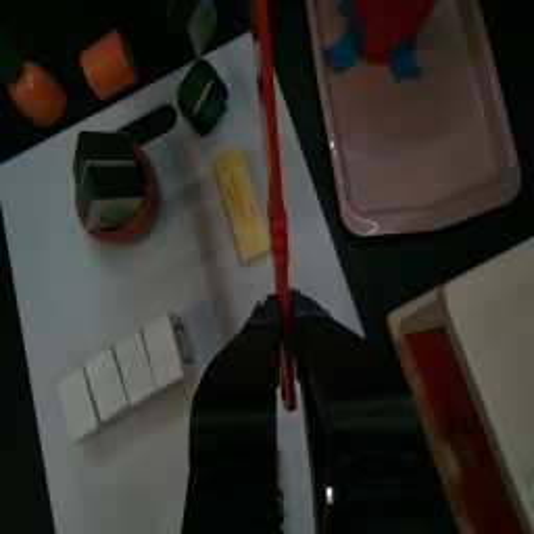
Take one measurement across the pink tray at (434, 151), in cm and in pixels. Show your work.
Physical span ≈ 14.5 cm
Edge pixels: (327, 122), (499, 92)
Span in pixels = sqrt((499 - 327)^2 + (122 - 92)^2) = 175 px
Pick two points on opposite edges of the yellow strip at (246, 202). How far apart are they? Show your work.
Physical span ≈ 2.6 cm
Edge pixels: (228, 208), (258, 199)
Span in pixels = sqrt((258 - 228)^2 + (208 - 199)^2) = 31 px
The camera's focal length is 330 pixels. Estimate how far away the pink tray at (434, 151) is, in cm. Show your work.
Depth = focal length * physical span / span in pixels = 330 * 14.5 / 175 = 27.3 cm
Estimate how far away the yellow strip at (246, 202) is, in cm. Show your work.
Depth = focal length * physical span / span in pixels = 330 * 2.6 / 31 = 27.7 cm
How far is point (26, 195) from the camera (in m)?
0.312
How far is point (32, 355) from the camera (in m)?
0.281
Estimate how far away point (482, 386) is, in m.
0.152
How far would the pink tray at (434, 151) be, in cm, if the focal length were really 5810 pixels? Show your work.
Depth = focal length * physical span / span in pixels = 5810 * 14.5 / 175 = 481.4 cm
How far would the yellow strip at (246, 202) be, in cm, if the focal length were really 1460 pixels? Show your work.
Depth = focal length * physical span / span in pixels = 1460 * 2.6 / 31 = 122.5 cm
